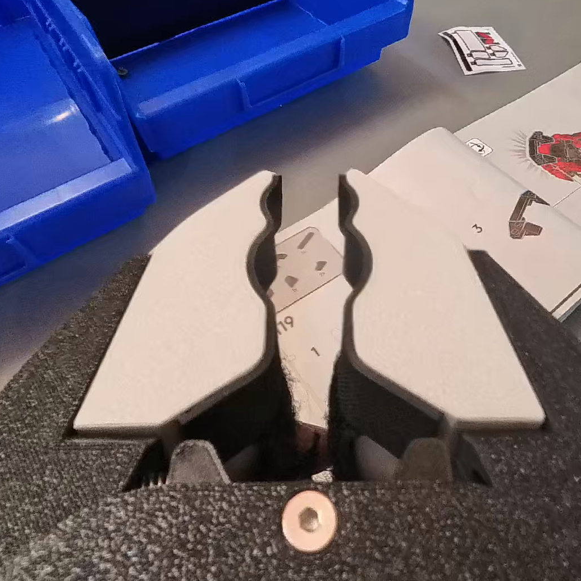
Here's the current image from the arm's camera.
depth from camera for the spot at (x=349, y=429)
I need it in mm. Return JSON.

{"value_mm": 201}

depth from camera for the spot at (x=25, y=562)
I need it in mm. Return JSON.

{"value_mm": 55}

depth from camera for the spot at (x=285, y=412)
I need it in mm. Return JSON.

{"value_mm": 210}

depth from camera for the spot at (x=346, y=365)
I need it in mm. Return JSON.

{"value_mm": 78}

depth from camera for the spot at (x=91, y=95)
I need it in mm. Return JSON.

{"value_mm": 226}

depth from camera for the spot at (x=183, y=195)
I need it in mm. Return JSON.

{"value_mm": 277}

